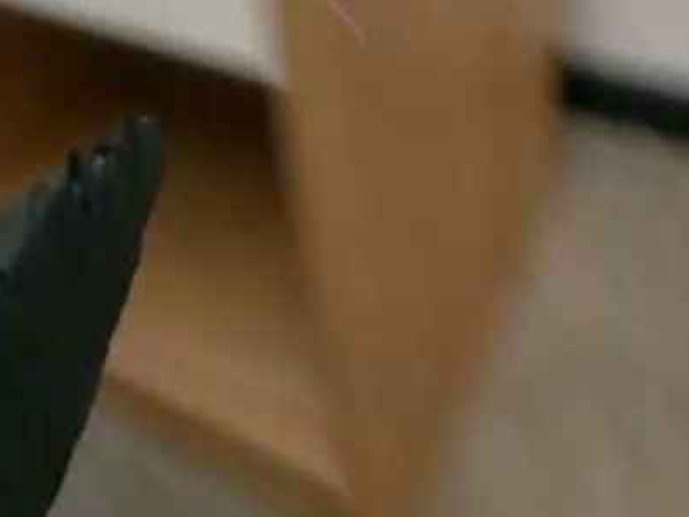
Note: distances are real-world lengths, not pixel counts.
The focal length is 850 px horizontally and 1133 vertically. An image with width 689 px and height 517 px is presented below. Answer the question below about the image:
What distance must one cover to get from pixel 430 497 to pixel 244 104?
12.16 inches

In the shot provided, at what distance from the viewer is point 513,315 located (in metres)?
0.651

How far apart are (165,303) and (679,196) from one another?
0.424m

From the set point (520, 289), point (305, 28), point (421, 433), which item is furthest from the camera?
point (520, 289)

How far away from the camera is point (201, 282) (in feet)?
2.011

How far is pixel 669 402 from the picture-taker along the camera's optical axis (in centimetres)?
58.2

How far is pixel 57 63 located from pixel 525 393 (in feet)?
1.410

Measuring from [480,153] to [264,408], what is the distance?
0.183 meters

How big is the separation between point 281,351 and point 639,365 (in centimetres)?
25.8

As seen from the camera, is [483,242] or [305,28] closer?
[305,28]

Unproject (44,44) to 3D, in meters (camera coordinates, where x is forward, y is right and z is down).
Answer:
(0.706, -0.240, -0.132)

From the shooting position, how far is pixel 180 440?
615 mm

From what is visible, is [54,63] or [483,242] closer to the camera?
[483,242]

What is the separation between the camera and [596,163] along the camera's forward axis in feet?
2.417

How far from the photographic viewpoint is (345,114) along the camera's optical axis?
39.2cm

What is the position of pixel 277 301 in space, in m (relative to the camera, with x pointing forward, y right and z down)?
(0.589, -0.043, 0.021)

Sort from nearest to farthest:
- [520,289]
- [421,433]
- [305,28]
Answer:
[305,28] → [421,433] → [520,289]

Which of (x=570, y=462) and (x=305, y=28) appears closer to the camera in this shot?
(x=305, y=28)

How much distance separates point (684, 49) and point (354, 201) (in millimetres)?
407

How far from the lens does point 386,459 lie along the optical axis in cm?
50.1

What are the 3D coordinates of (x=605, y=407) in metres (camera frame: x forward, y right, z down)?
(0.590, 0.185, 0.079)

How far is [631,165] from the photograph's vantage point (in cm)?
73.1

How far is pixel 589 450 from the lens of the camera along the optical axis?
22.51 inches
